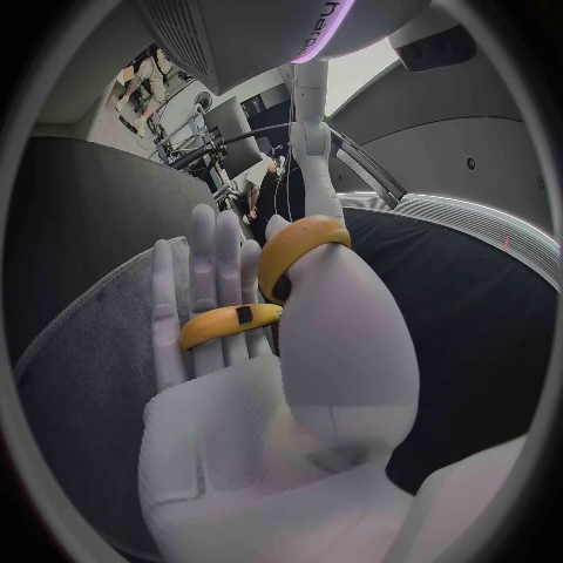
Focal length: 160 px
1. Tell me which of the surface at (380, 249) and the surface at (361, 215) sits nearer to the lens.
the surface at (380, 249)
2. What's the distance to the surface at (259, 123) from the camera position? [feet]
7 ft
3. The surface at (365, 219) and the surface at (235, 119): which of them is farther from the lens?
the surface at (365, 219)
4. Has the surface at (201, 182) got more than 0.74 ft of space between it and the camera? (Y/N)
Y
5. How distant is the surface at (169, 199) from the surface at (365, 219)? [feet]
7 ft
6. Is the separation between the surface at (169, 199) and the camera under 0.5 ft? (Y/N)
N
